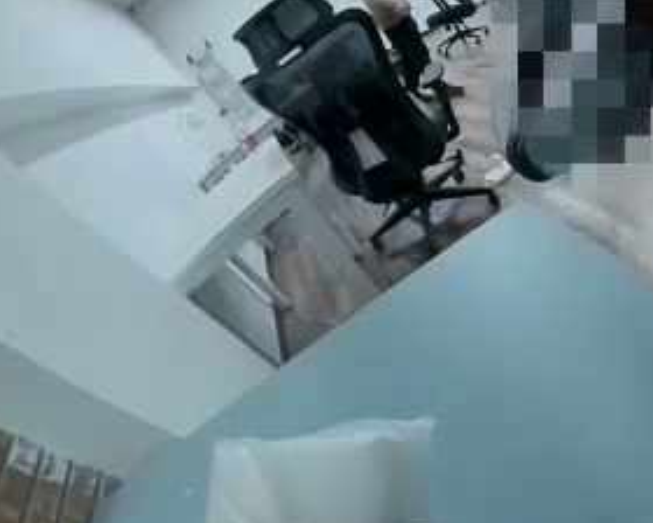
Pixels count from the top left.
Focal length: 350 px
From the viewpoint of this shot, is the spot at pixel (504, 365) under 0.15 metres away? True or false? False
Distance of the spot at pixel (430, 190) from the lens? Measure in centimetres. About 167.3 centimetres
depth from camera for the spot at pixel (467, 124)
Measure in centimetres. About 232.9 centimetres
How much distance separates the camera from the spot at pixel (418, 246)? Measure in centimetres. About 169.4 centimetres
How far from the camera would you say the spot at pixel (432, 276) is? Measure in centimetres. About 36.2 centimetres
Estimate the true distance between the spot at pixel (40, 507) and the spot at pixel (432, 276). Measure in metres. About 0.676 metres
